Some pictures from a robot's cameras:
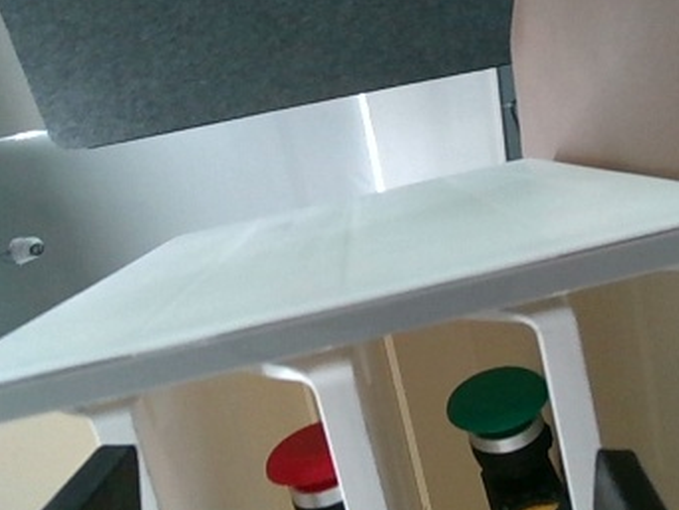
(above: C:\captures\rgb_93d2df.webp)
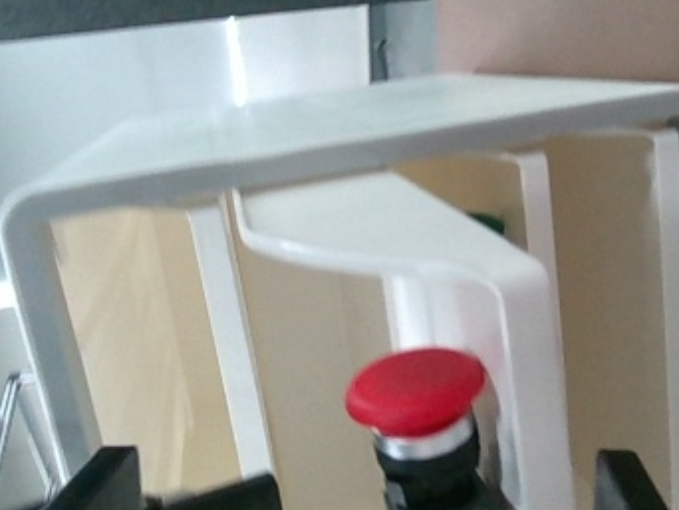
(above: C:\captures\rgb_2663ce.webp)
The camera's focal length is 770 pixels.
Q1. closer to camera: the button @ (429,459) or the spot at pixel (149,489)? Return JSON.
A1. {"value": "button @ (429,459)"}

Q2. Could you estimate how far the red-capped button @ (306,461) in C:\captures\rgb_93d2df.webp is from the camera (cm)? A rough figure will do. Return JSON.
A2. {"value_cm": 28}

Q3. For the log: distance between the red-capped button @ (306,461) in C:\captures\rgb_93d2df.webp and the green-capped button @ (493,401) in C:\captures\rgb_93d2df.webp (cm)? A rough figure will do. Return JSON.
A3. {"value_cm": 7}

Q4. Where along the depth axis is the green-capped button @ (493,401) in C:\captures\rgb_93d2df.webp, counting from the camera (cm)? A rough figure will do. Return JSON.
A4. {"value_cm": 29}

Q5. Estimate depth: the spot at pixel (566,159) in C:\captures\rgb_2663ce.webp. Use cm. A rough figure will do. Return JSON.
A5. {"value_cm": 35}

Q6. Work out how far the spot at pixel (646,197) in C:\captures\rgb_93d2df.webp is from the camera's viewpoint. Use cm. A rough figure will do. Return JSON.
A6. {"value_cm": 27}

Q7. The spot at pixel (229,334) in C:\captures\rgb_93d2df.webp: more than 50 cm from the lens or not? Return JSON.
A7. {"value": false}

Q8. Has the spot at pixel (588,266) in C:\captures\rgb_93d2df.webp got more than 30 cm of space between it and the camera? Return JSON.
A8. {"value": false}

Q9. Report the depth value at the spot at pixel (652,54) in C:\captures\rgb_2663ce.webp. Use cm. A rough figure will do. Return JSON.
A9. {"value_cm": 37}

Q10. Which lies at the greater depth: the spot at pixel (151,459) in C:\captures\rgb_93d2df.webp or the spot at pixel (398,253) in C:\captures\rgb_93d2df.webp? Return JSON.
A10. {"value": "spot at pixel (398,253) in C:\\captures\\rgb_93d2df.webp"}

